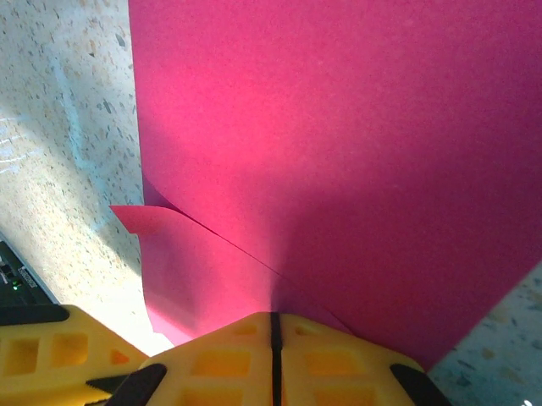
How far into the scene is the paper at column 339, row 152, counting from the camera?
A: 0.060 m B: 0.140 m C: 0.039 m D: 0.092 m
A
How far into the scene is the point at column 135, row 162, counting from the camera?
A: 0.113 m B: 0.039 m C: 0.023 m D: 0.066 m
A
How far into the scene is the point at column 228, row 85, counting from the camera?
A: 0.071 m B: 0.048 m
A
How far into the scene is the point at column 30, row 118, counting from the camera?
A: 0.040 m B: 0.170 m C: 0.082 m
B
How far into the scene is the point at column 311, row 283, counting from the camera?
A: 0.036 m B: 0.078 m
B
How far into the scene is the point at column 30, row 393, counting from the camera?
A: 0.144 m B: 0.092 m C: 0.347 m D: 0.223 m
B
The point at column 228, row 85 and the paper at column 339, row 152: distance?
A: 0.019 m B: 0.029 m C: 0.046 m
B
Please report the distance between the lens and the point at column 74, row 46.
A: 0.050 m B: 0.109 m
B
